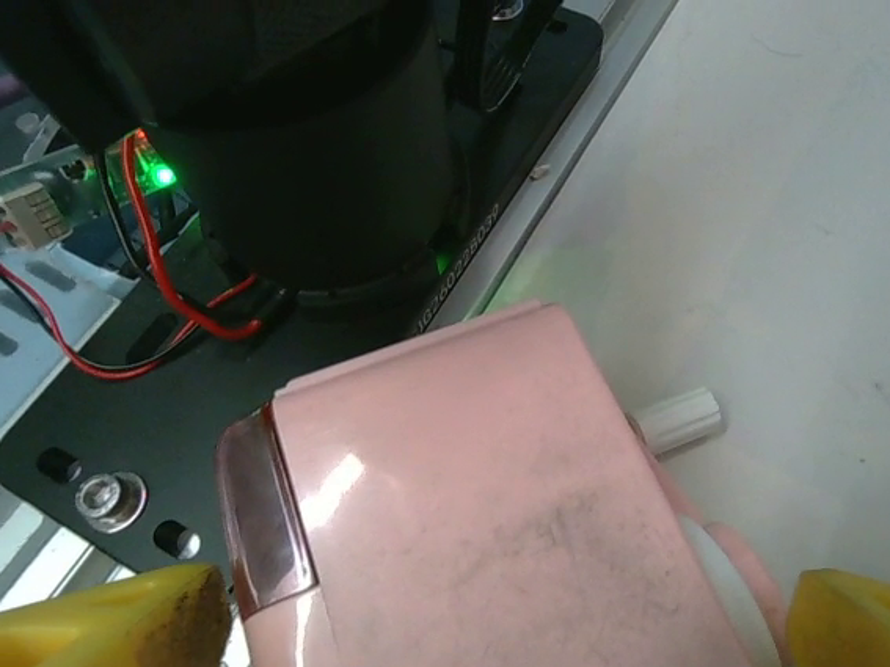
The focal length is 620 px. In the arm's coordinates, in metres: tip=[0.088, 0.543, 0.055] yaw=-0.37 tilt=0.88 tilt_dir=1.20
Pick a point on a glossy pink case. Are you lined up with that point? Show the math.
Glossy pink case: pixel (487, 534)
Going straight down, the gripper lands at: (508, 597)
Offset right in the picture: about -0.003 m
Offset up in the picture: about 0.007 m
Picture right, in the arm's axes = (cos(yaw), sin(yaw)) = (cos(-0.37), sin(-0.37)) = (0.932, -0.362)
Picture up, in the arm's axes = (-sin(yaw), cos(yaw)) = (0.362, 0.932)
Move = offset right * picture right + offset up * picture up = -0.003 * (0.932, -0.362) + 0.007 * (0.362, 0.932) = (0.000, 0.008) m
New position = tip + move = (0.088, 0.543) + (0.000, 0.008) = (0.088, 0.551) m
Length of the move = sqrt(0.000^2 + 0.008^2) = 0.008 m
Lined up (within 0.02 m)? 0.008 < 0.02, so yes
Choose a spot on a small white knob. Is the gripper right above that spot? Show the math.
Small white knob: pixel (678, 419)
Going straight down, the gripper lands at: (508, 597)
Offset right in the picture: about 0.041 m
Offset up in the picture: about 0.043 m
Picture right, in the arm's axes = (cos(yaw), sin(yaw)) = (cos(-0.37), sin(-0.37)) = (0.932, -0.362)
Picture up, in the arm's axes = (-sin(yaw), cos(yaw)) = (0.362, 0.932)
Move = offset right * picture right + offset up * picture up = 0.041 * (0.932, -0.362) + 0.043 * (0.362, 0.932) = (0.054, 0.025) m
New position = tip + move = (0.088, 0.543) + (0.054, 0.025) = (0.142, 0.568) m
Length of the move = sqrt(0.054^2 + 0.025^2) = 0.060 m
Lined up (within 0.02 m)? 0.060 >= 0.02, so no
